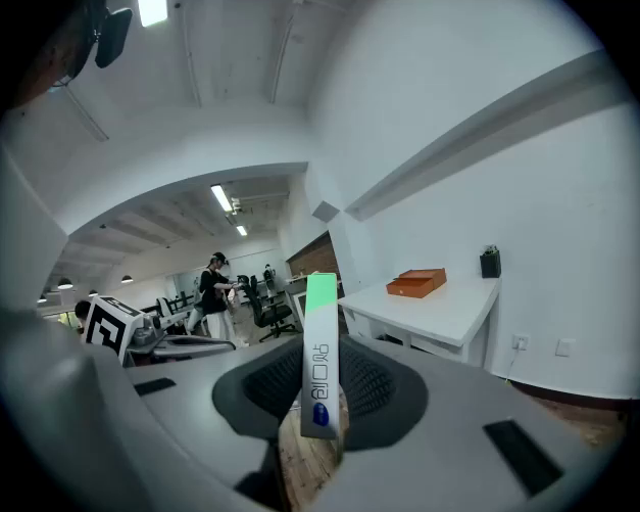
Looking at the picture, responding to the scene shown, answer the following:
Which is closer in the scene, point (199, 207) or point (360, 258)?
point (360, 258)

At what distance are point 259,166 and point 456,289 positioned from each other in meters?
1.945

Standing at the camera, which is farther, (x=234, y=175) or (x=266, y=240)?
(x=266, y=240)

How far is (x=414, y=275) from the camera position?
2.808 feet

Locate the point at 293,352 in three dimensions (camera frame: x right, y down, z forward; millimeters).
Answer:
(-17, 61, 87)

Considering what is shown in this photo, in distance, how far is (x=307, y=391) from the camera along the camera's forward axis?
0.081m

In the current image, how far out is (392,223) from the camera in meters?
1.215

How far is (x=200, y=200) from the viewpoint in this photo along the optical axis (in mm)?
3669

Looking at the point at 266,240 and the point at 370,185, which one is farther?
the point at 266,240

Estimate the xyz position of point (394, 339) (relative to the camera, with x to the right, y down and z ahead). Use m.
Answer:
(0.841, 0.944, 1.508)

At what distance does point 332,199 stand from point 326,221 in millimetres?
416

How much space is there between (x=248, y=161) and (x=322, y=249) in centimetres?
199.5

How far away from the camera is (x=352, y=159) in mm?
1213

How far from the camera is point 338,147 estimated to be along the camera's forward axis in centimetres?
134.0

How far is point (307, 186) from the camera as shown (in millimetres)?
1811

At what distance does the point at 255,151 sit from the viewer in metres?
1.438

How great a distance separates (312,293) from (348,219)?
155.5cm
